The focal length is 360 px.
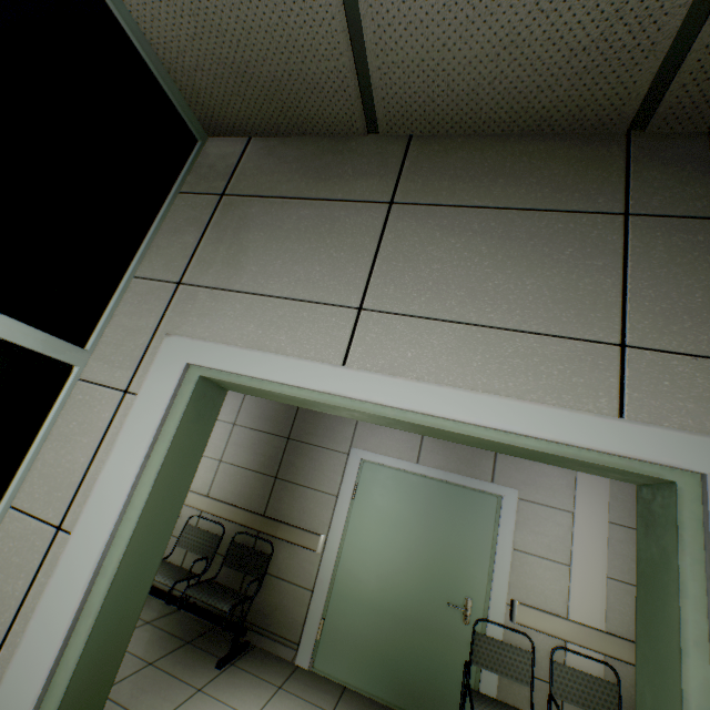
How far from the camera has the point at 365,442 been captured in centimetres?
429

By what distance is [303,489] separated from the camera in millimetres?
4234

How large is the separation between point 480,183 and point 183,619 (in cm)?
487

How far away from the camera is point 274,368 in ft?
4.04

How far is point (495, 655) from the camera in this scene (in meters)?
3.24

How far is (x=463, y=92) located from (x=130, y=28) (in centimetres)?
132

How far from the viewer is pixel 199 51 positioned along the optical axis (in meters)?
1.45

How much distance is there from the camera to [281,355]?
125 centimetres

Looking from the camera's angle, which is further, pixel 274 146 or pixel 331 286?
pixel 274 146

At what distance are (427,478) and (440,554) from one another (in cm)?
74

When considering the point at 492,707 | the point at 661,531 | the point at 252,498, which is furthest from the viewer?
the point at 252,498

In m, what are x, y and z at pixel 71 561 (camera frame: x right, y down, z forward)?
(-0.90, 0.66, 1.12)

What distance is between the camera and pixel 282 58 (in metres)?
1.39

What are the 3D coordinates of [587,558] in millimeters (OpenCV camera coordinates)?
(2226, 1950, 3400)

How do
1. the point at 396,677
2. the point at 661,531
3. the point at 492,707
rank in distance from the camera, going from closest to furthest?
1. the point at 661,531
2. the point at 492,707
3. the point at 396,677

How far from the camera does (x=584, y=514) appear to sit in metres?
3.54

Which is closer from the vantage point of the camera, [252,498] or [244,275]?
[244,275]

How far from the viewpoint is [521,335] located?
112cm

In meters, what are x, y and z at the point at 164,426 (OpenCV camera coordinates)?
(-0.68, 0.25, 1.26)

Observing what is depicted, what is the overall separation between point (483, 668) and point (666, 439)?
11.5 feet

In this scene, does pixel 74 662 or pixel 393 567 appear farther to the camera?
pixel 393 567

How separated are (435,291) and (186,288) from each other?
1019mm

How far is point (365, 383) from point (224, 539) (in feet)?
13.3
